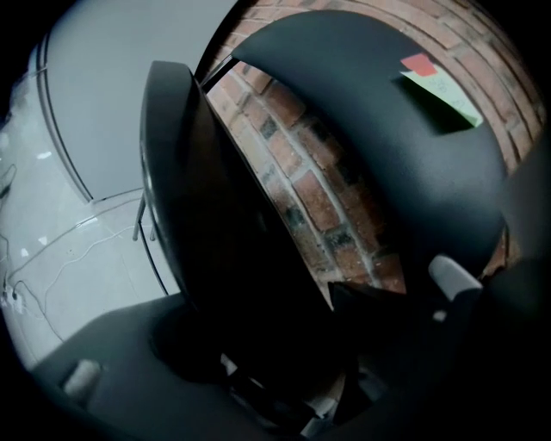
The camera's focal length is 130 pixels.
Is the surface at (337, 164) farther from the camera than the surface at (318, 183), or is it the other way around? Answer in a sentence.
From the camera's viewpoint, the farther of the surface at (337, 164) and the surface at (318, 183) is the surface at (318, 183).
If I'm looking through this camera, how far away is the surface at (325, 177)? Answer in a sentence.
From the lens, the surface at (325, 177) is about 19.3 centimetres away.
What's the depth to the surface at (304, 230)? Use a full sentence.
The distance from the camera to the surface at (304, 230) comes out to 24.9 centimetres.
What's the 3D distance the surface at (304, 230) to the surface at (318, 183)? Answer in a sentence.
The estimated distance from the surface at (318, 183) to the surface at (304, 230) is 9.3 centimetres.
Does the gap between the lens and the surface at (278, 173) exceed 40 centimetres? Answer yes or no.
No
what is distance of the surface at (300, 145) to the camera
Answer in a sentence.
Looking through the camera, the surface at (300, 145) is about 20.2 centimetres away.
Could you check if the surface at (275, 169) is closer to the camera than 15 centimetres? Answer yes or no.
No
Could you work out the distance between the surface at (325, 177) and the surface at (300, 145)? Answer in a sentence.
The estimated distance from the surface at (300, 145) to the surface at (325, 177) is 7.1 centimetres.
